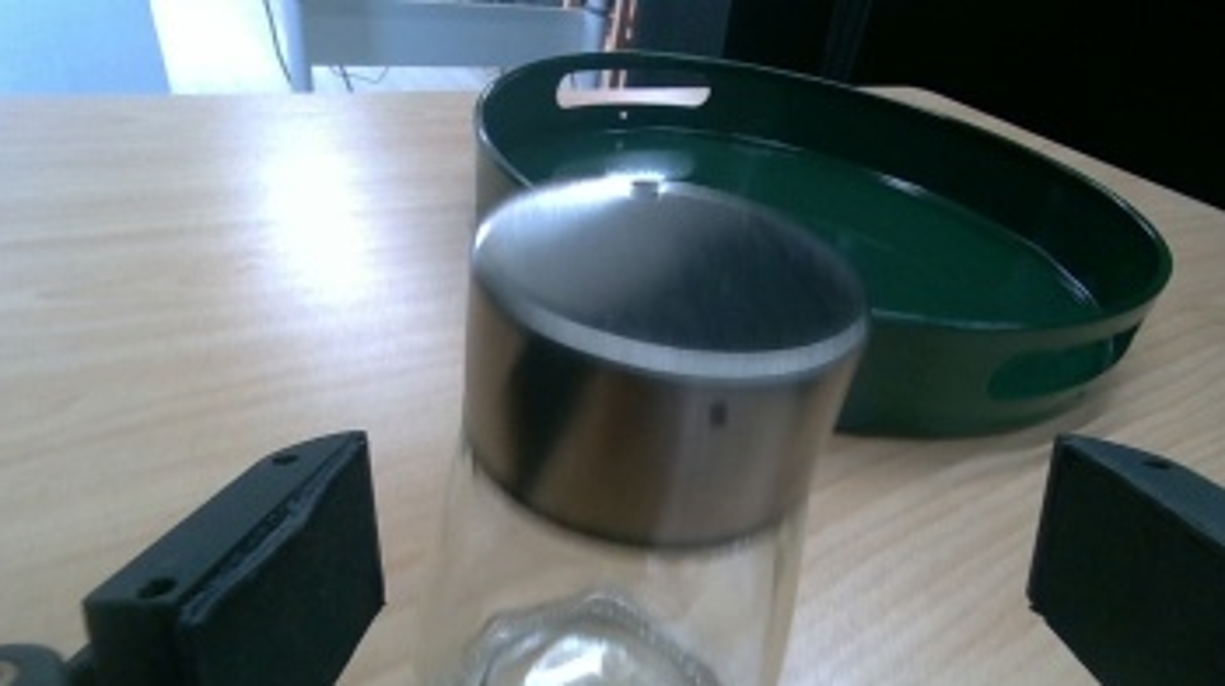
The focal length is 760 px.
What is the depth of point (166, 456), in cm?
19.8
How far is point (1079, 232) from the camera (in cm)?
38.2
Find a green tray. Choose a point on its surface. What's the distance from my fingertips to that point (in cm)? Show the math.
Where the fingertips would meet: pixel (709, 464), depth ~ 11.2 cm
Green tray: pixel (1002, 253), depth ~ 41.1 cm
Forward = object depth - fingertip depth = 41.1 - 11.2 = 29.9 cm
Right of the fingertips ~ 18.9 cm
Down from the fingertips ~ -9.7 cm
Distance = sqrt(forward**2 + right**2 + down**2) = sqrt(29.9**2 + 18.9**2 + (-9.7)**2) = 36.7 cm
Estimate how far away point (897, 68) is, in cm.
133.3
